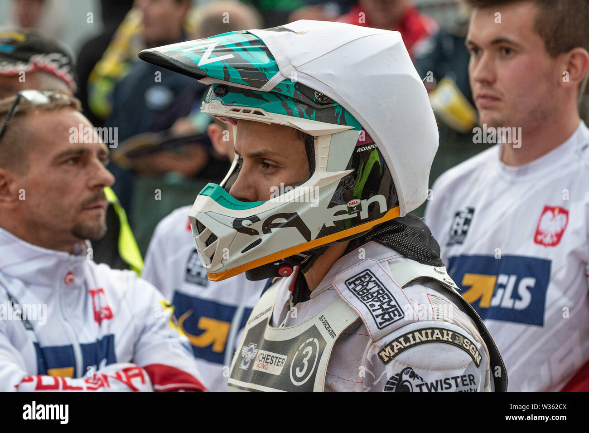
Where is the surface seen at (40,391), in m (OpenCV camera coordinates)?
(-0.97, 0.67, 2.62)

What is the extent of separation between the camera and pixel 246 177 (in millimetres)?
2129

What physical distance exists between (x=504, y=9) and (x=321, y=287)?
7.55 feet

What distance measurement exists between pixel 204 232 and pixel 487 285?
1.99 meters

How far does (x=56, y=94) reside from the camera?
348cm

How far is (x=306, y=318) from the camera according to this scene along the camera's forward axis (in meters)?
2.16

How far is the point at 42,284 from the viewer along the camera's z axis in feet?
10.4

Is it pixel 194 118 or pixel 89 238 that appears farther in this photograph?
pixel 194 118

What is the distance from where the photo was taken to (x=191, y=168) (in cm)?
594

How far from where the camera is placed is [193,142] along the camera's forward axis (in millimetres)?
5711

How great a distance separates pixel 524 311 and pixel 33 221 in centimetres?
242

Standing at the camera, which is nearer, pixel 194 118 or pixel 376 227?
pixel 376 227

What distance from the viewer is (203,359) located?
13.8 ft

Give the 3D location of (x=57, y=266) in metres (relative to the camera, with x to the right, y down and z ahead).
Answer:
(-1.10, 0.23, 3.20)

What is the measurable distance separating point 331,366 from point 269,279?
77 cm

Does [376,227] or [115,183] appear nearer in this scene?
[376,227]

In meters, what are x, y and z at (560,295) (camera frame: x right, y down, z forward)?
(1.29, 0.39, 3.34)

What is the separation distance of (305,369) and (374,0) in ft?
16.5

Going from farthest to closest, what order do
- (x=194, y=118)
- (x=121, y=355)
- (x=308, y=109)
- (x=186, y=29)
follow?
(x=186, y=29) > (x=194, y=118) > (x=121, y=355) > (x=308, y=109)

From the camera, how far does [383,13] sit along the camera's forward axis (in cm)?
636

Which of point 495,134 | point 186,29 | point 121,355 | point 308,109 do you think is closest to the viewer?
point 308,109

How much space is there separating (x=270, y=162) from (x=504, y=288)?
75.3 inches

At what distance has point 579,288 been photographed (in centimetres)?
334
